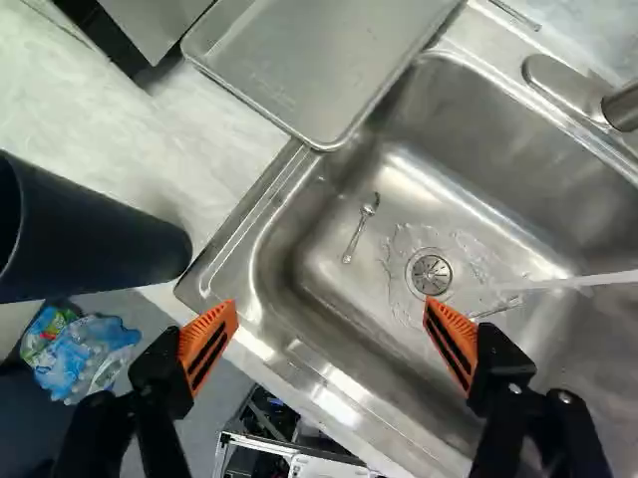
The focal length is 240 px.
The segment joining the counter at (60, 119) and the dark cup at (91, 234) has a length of 29.5 cm.
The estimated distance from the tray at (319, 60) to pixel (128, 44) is 20.5 cm.
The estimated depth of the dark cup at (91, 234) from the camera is 14.7 cm.
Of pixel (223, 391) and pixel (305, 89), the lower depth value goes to pixel (305, 89).
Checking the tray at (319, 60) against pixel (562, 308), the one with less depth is the tray at (319, 60).
